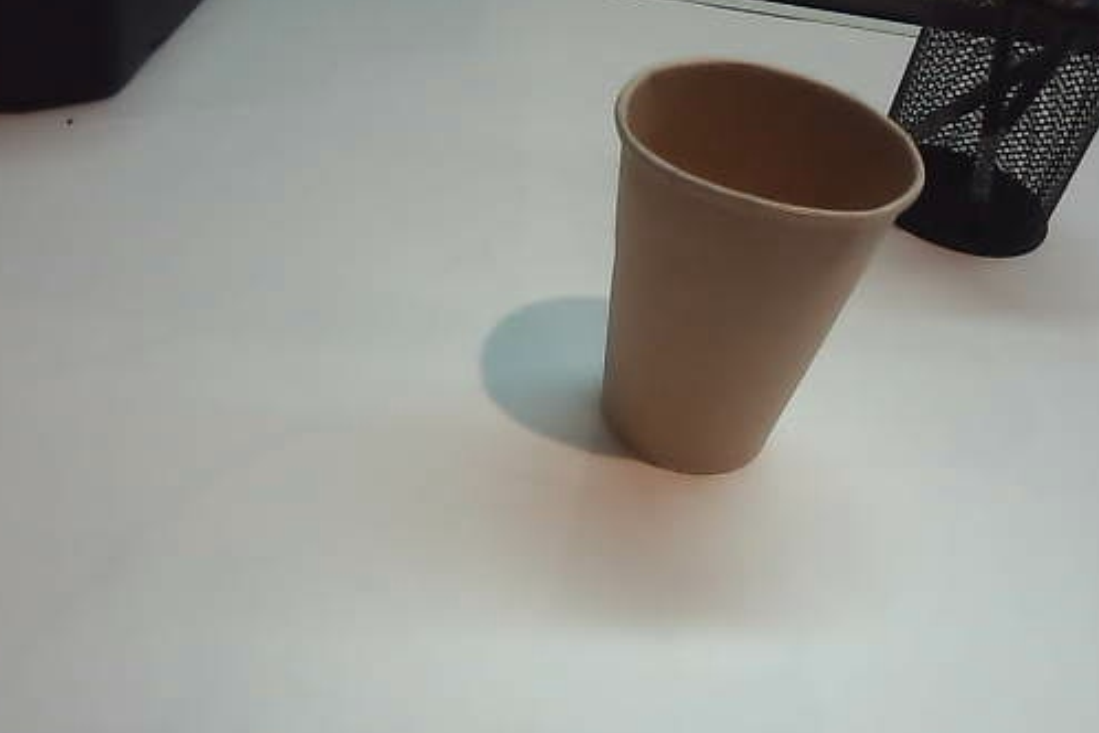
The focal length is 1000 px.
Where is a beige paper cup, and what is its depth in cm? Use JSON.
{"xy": [713, 193], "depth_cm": 22.0}
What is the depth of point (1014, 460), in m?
0.32
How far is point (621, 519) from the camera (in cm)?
27.6
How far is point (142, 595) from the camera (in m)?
0.23
